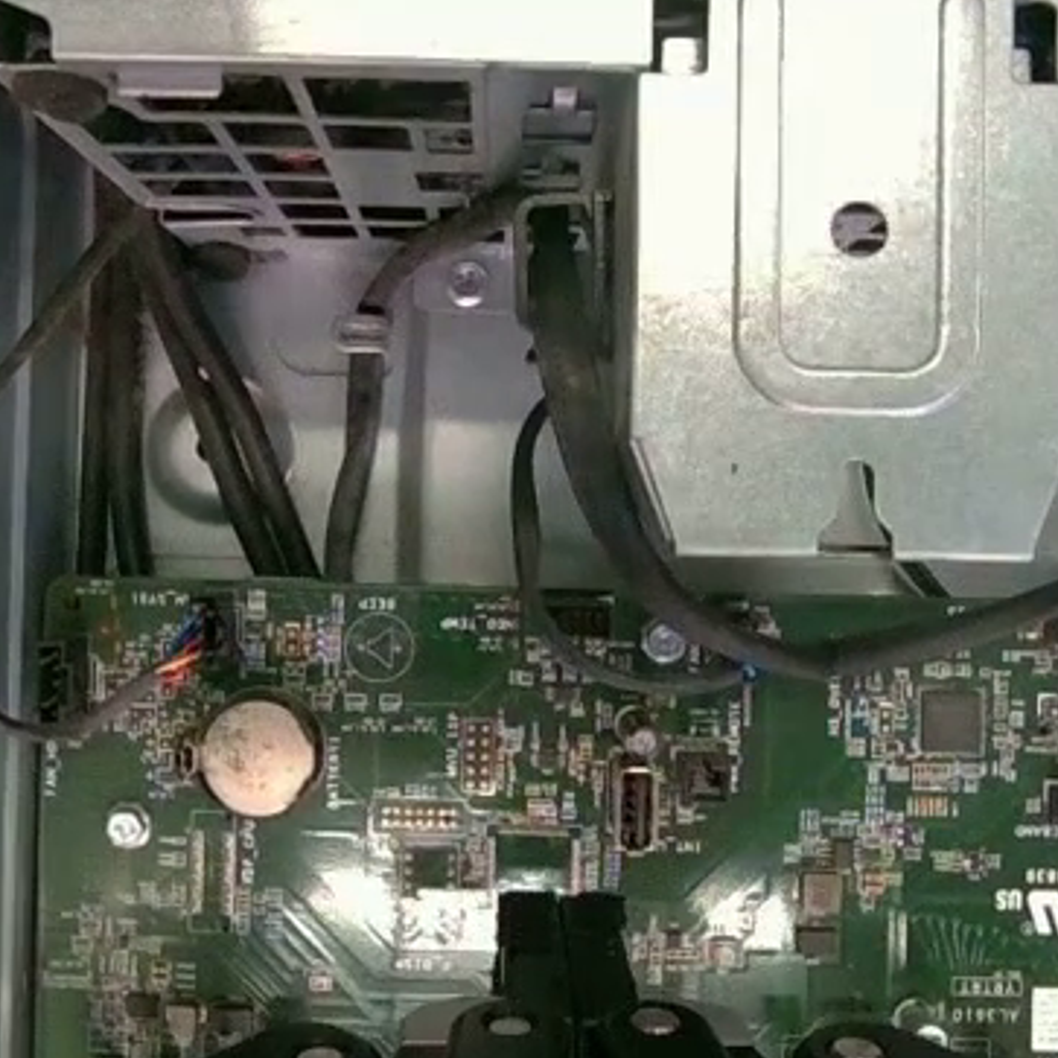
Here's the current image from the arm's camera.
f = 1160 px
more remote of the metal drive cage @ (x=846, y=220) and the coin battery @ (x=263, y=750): coin battery
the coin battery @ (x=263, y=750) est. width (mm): 21
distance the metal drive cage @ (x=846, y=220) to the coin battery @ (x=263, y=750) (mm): 130
